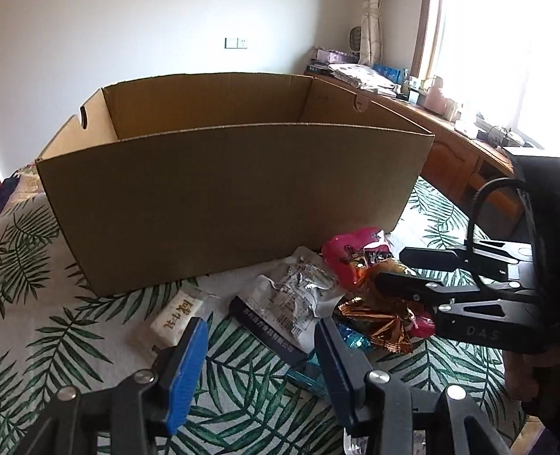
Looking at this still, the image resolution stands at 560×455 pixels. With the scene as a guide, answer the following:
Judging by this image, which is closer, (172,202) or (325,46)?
(172,202)

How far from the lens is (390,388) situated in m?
0.07

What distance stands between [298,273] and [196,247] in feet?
0.26

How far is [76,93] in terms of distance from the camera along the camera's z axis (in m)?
1.28

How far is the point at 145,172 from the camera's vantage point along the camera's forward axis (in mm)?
132

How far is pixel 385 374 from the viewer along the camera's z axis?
0.07 m

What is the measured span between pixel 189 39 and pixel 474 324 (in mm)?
2041

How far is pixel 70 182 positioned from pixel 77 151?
0.062 ft

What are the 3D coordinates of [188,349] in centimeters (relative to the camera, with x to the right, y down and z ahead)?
(-3.2, 4.3, 8.5)

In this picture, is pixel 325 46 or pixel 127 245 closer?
pixel 127 245

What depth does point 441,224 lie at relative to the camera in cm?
33.0

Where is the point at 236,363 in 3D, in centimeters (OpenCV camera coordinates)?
(-2.7, 8.8, 15.8)

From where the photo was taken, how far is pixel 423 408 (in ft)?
0.20

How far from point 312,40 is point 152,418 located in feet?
7.89

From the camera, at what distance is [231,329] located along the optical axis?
0.18 m

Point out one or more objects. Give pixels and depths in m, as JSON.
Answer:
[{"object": "open cardboard box", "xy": [229, 200], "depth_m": 0.170}, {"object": "silver pouch", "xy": [291, 297], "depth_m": 0.185}, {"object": "white packet", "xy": [176, 315], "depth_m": 0.163}]

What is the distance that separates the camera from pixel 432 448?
0.05 m

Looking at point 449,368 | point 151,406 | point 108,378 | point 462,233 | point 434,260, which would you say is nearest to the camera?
point 151,406
